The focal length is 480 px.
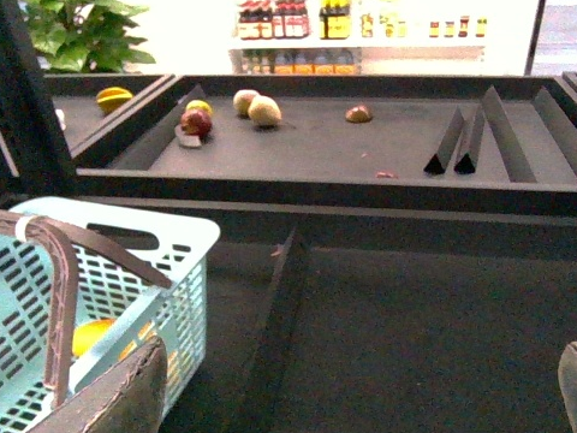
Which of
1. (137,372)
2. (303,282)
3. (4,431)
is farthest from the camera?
(303,282)

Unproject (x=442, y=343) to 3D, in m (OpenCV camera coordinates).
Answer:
(0.213, 0.175, 0.636)

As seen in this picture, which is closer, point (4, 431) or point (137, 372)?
point (137, 372)

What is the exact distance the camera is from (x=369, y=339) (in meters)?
0.655

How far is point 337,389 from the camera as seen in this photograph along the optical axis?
0.585 m

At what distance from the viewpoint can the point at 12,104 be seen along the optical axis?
0.862 m

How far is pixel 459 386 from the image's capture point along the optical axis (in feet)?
1.870

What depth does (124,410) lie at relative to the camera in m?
0.080

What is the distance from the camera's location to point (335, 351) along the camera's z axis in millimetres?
640

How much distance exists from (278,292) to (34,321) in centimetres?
30.9

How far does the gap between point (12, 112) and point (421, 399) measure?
2.651 feet

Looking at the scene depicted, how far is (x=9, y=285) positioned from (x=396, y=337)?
49.6cm

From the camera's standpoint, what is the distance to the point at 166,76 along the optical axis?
1.488 meters

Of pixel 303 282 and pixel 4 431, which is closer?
pixel 4 431

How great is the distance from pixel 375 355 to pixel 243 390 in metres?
0.222

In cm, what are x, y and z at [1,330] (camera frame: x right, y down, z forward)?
(-33.8, 13.5, 57.8)

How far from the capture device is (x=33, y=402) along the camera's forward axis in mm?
579

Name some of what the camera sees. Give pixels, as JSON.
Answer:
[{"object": "basket", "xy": [168, 264]}]
